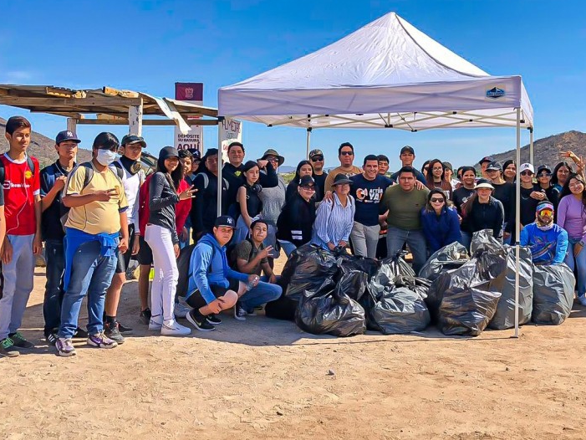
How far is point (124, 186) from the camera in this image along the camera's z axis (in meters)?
5.14

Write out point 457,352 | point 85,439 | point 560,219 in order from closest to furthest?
point 85,439 < point 457,352 < point 560,219

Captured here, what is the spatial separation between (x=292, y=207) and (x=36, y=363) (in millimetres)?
3091

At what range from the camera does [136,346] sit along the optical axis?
4978 millimetres

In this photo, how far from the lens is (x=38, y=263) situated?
9.55 m

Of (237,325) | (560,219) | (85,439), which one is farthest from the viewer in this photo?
(560,219)

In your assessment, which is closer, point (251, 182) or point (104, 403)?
point (104, 403)

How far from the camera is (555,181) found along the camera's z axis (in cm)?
812

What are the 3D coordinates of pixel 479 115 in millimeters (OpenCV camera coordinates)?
(2710, -1513, 8115)

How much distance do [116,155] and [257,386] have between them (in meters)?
2.25

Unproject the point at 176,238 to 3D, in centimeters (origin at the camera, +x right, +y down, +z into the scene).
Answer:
(-117, 19, 564)

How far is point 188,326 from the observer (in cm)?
578

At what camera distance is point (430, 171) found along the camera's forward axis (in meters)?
7.96

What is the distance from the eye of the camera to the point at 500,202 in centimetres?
676

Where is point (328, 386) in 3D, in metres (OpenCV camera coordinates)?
(0.26, 1.21, 4.09)

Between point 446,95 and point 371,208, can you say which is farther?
point 371,208

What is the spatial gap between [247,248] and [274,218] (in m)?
0.70

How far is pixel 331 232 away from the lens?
250 inches

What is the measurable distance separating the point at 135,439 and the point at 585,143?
54451mm

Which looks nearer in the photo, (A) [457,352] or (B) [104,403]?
(B) [104,403]

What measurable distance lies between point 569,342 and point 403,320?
1.56m

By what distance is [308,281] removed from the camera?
19.4 feet

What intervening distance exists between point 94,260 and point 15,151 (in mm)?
1067
